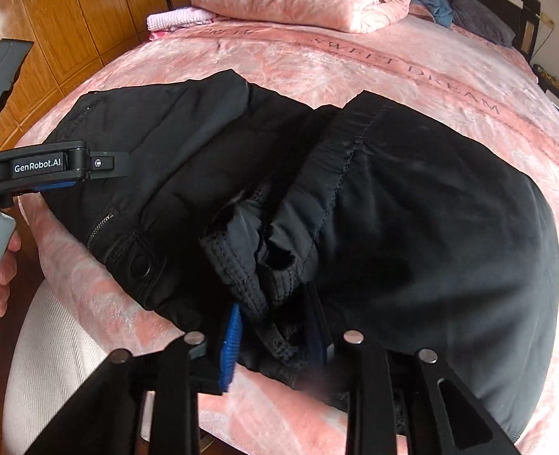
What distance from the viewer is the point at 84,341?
0.163 meters

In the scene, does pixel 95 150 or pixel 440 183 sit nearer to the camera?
pixel 440 183

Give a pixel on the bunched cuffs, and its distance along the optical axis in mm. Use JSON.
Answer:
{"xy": [239, 266], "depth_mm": 107}

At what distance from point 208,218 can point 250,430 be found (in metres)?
0.141

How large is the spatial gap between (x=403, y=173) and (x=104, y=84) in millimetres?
673

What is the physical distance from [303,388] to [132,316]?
0.125 meters

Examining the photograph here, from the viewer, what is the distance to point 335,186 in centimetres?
13.2

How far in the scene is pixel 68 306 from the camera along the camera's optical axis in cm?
15.7

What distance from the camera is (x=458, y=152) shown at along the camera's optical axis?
0.141 m

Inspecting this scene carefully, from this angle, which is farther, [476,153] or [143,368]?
[476,153]

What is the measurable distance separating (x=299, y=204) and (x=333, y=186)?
22 millimetres

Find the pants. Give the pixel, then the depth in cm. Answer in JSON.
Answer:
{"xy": [435, 215], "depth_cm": 12.4}

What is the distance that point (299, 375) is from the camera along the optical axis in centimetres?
11.7

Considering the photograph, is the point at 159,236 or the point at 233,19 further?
the point at 233,19

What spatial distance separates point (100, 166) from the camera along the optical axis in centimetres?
12.5

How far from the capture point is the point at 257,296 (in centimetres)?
11.1

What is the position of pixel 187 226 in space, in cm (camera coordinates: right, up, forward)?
(-6.2, 0.1, 16.1)

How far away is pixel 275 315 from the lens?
0.115 meters

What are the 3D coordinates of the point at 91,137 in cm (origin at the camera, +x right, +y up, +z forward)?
(-23.2, 11.3, 23.1)
